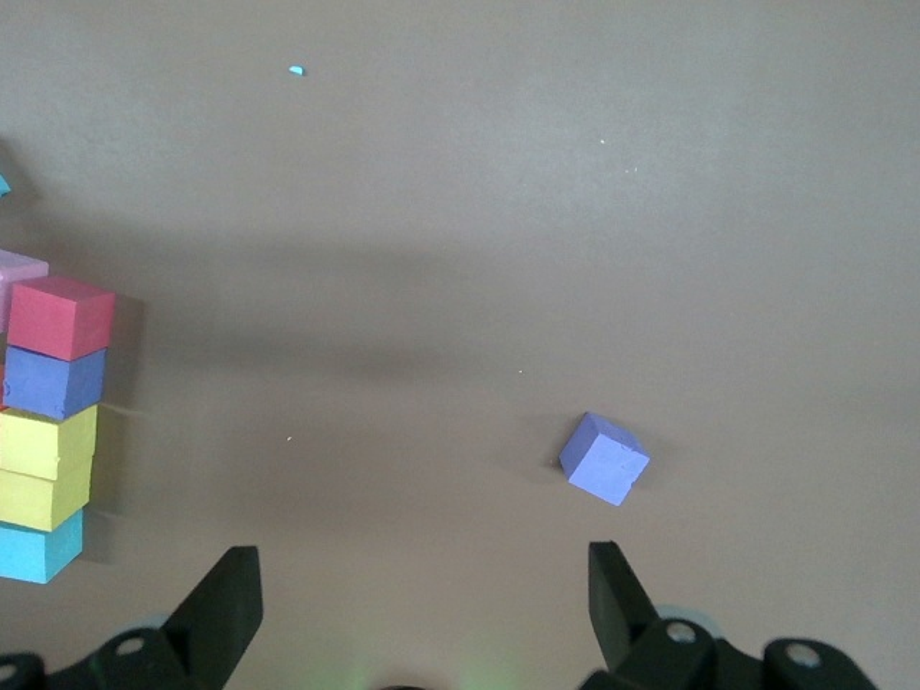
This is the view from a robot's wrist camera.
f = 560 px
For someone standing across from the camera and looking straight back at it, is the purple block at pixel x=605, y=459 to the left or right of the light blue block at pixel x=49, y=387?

Left.

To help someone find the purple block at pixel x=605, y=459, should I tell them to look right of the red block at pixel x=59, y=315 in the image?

Yes.

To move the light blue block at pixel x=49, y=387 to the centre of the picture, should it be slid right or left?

Right.

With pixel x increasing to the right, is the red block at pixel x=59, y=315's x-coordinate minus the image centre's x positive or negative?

Negative.

